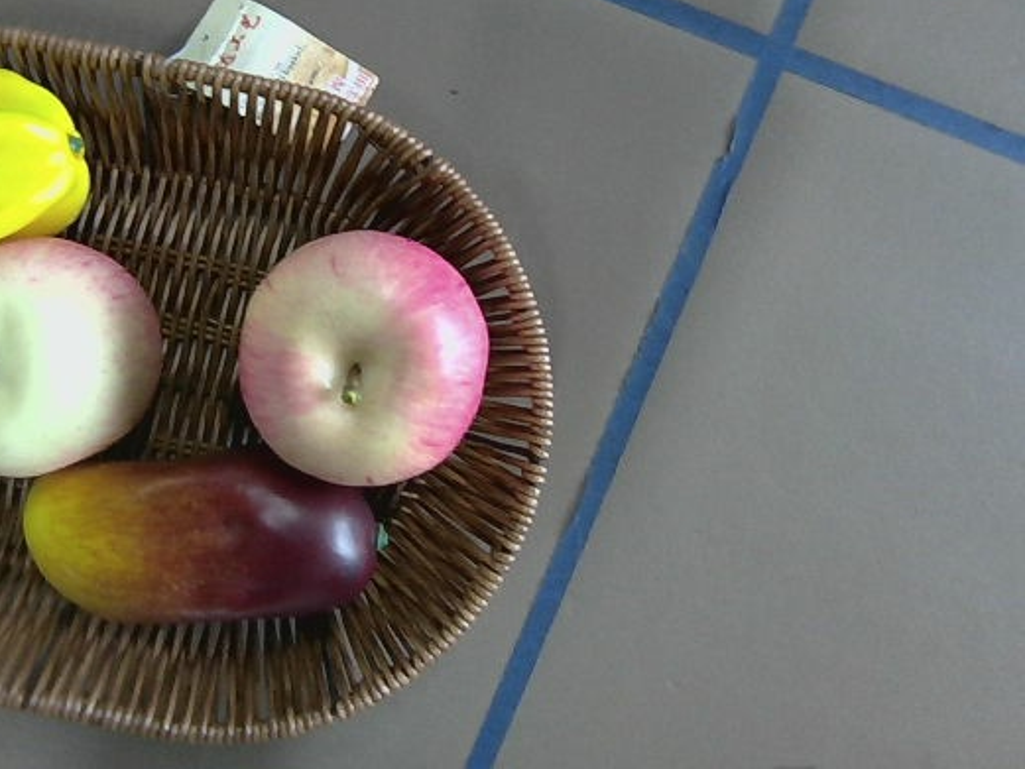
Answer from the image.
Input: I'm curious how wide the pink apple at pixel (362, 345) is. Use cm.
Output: Roughly 7.6 centimeters
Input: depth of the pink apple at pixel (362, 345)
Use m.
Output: Roughly 0.271 meters
